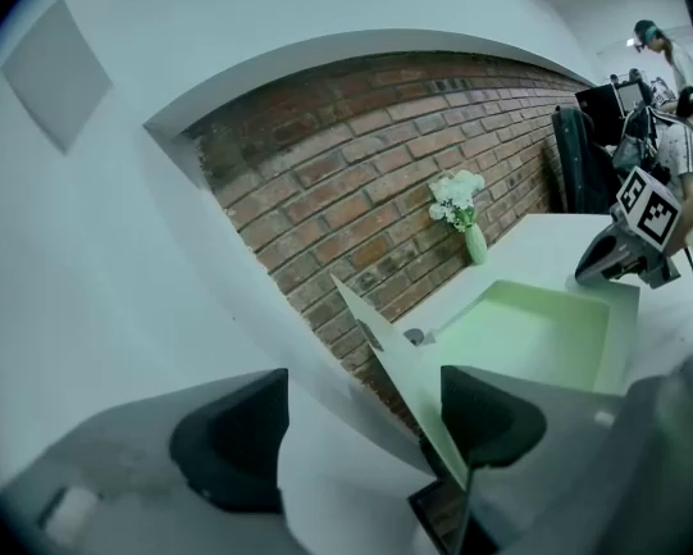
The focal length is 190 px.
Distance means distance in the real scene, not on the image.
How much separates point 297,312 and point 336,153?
0.392m

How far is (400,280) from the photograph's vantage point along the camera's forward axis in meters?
0.505

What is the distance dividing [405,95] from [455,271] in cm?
54.7

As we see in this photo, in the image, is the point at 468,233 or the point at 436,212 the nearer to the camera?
the point at 436,212

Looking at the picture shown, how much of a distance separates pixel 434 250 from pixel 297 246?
14.63 inches

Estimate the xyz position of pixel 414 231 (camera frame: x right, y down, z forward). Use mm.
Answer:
(181, -123, 487)

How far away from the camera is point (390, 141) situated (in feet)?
1.402

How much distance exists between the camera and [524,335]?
0.855 feet

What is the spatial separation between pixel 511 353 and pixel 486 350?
4.7 cm

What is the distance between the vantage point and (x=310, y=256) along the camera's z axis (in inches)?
17.46

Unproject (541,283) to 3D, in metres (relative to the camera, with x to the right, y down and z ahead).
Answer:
(0.444, 0.019, 0.321)

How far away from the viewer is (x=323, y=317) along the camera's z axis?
1.569ft

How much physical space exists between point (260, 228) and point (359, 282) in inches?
10.42

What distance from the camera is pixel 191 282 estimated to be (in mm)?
213

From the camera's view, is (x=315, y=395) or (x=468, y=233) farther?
(x=468, y=233)

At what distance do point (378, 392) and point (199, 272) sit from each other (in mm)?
596

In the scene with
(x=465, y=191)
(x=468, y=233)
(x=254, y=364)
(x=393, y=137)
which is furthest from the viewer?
(x=468, y=233)

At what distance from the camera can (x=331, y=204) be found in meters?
0.431

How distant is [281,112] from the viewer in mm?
358

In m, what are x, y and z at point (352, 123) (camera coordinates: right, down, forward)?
(0.010, -0.380, 0.399)

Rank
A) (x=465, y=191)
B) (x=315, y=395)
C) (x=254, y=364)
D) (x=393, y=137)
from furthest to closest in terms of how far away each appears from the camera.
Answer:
(x=393, y=137) > (x=465, y=191) > (x=315, y=395) > (x=254, y=364)

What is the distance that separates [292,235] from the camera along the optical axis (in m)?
0.426

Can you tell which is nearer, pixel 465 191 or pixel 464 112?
pixel 465 191
